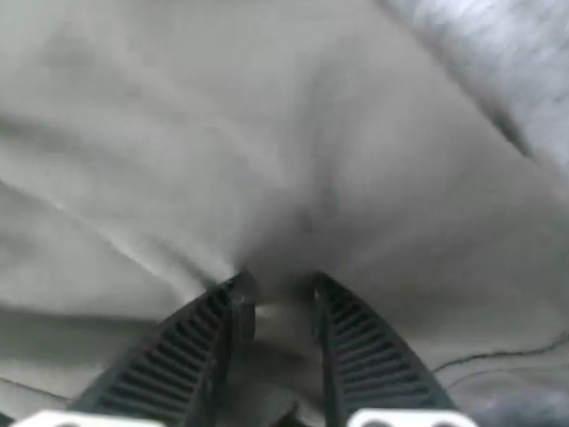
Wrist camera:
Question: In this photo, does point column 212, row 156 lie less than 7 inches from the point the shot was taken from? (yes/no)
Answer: yes

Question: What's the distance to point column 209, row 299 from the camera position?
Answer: 4.5 inches

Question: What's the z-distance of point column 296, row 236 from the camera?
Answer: 5.1 inches

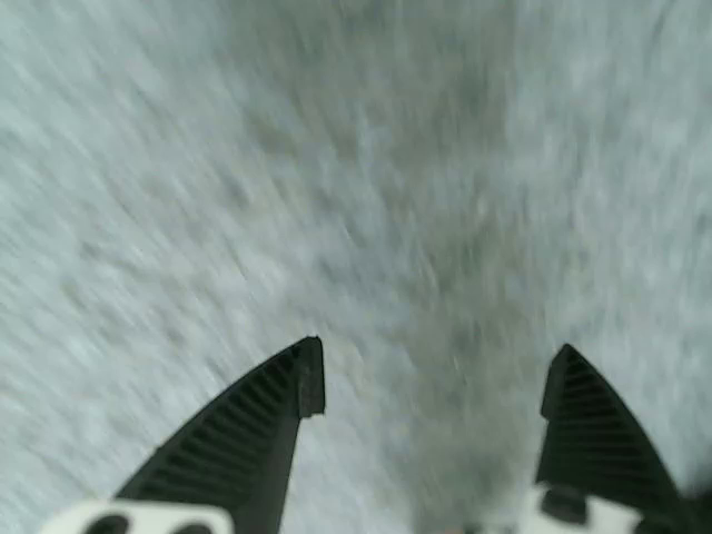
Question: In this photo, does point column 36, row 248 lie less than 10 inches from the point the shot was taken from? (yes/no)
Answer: yes

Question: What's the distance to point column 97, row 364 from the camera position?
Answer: 7.8 inches

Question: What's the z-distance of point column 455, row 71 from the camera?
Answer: 6.1 inches

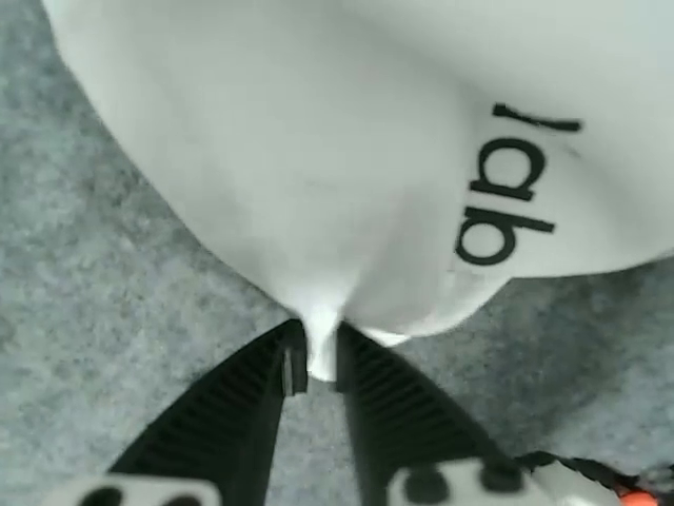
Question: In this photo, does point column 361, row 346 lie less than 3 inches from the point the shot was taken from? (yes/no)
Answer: no

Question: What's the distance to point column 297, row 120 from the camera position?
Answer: 3.9 inches

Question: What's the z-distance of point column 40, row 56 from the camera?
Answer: 3.5 inches

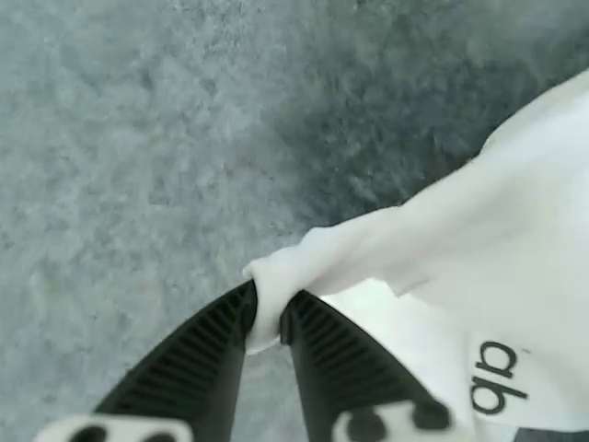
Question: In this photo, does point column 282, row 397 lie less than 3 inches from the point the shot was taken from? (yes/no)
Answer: no

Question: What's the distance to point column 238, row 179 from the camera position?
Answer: 7.2 inches

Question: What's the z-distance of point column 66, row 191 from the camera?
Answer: 7.6 inches

